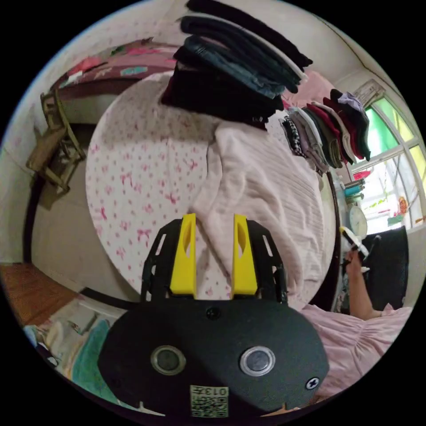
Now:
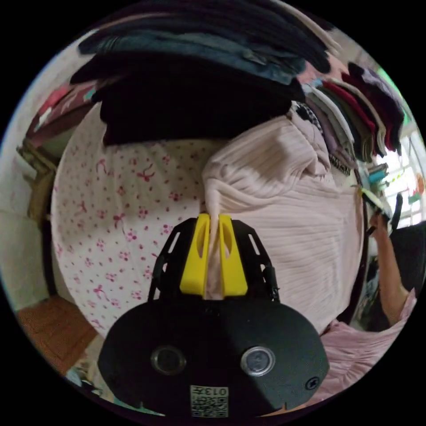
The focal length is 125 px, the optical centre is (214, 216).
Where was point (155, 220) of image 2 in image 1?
[188, 143]
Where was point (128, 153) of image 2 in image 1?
[175, 111]
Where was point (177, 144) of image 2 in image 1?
[205, 116]
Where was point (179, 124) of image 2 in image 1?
[210, 106]
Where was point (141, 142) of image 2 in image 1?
[184, 108]
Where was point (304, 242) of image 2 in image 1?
[278, 191]
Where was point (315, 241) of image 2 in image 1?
[287, 195]
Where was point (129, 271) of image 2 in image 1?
[162, 164]
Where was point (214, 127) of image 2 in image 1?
[227, 113]
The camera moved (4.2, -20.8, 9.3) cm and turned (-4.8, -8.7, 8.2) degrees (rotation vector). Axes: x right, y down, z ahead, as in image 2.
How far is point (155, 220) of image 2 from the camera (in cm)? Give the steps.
Match in image 1: (188, 143)
Lens distortion: too large to triangulate
Estimated depth ≈ 18.3 cm
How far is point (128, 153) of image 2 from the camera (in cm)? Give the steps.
Match in image 1: (175, 111)
Lens distortion: too large to triangulate
Estimated depth ≈ 18.5 cm
